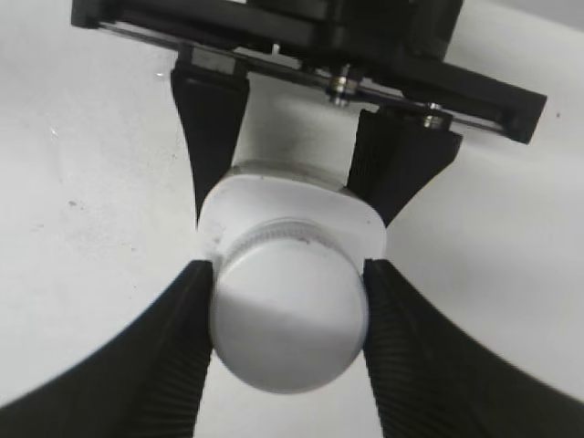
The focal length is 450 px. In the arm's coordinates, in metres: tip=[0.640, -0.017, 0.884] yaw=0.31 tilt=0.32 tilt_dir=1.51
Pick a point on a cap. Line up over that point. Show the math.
Cap: at (288, 315)
Going straight down, the gripper lands at: (289, 296)
Offset right in the picture ≈ -0.003 m
Offset up in the picture ≈ 0.003 m
Picture right, in the arm's axes = (cos(yaw), sin(yaw)) = (cos(0.31), sin(0.31)) = (0.952, 0.305)
Picture up, in the arm's axes = (-sin(yaw), cos(yaw)) = (-0.305, 0.952)
Move = offset right × picture right + offset up × picture up = -0.003 × (0.952, 0.305) + 0.003 × (-0.305, 0.952) = (-0.004, 0.002) m
Target = tip + move = (0.640, -0.017) + (-0.004, 0.002) = (0.636, -0.015) m
Distance to move = √((-0.004)² + 0.002²) = 0.004 m
Lined up before moving (within 0.02 m)? 0.004 < 0.02, so yes
